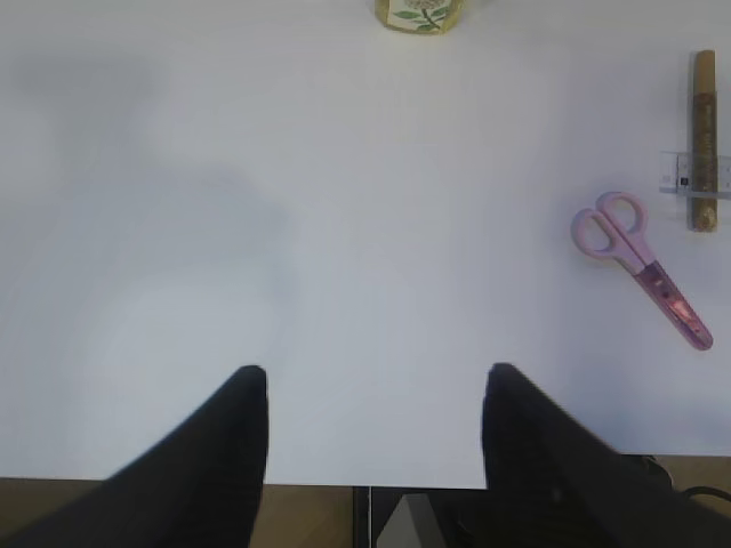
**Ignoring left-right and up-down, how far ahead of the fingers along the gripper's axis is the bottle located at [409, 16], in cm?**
31.1 cm

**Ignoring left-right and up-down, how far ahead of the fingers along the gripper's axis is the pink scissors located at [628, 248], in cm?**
26.8 cm

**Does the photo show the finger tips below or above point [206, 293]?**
below

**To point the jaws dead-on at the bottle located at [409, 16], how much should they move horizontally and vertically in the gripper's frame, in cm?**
right by 2.5 cm; up by 8.7 cm

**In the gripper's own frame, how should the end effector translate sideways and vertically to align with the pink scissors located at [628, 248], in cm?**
right by 17.8 cm; down by 6.3 cm

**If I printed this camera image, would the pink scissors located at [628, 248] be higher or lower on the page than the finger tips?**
higher

